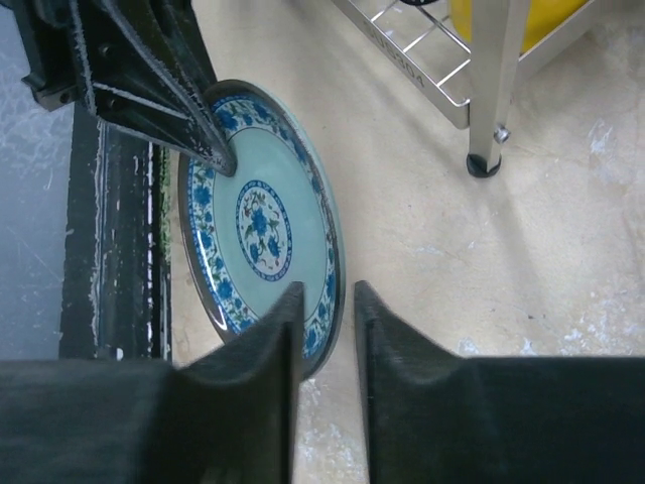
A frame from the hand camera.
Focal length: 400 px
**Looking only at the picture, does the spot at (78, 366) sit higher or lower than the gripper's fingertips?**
Lower.

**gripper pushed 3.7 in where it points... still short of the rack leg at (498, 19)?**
No.

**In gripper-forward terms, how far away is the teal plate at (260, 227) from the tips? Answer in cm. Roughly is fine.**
6 cm.

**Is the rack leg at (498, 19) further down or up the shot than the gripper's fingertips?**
Up.

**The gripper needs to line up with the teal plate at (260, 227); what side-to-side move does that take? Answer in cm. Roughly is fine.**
Left: 4 cm.

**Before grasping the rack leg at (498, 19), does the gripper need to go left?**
No.

